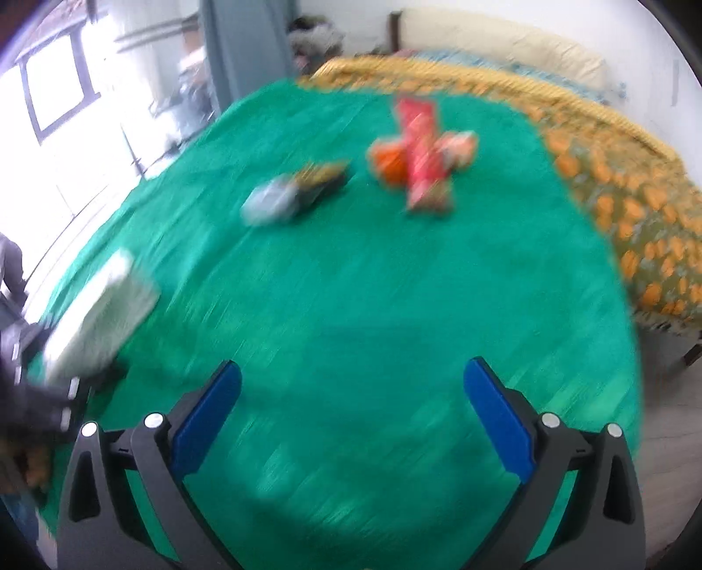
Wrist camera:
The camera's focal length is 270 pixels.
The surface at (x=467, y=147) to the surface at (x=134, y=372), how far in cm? Looks like 33.9 centimeters.
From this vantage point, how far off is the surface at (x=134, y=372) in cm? It's about 13.2 centimeters away.
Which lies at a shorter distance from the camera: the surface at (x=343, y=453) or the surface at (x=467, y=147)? The surface at (x=343, y=453) is the nearer one.
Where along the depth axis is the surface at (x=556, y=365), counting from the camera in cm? Its depth is about 11.2 centimeters.
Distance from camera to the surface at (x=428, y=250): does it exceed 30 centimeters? no
